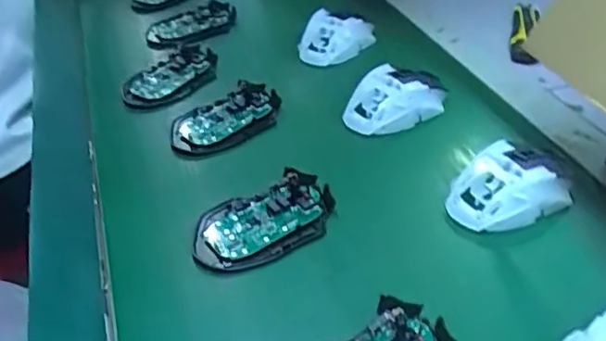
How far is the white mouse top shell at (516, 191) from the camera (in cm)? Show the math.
Edges: (444, 202), (573, 202)
Physical size ≈ 10.3 cm
Size in pixels = 573 - 444 = 129 px
Focal length ≈ 580 px
Depth = focal length · physical size / size in pixels = 580 · 10.3 / 129 = 46.3 cm
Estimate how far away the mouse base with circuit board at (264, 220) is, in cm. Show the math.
Edges: (192, 257), (329, 188)
Physical size ≈ 11.8 cm
Size in pixels = √((329 - 192)² + (257 - 188)²) = 153 px
Depth = focal length · physical size / size in pixels = 580 · 11.8 / 153 = 44.7 cm
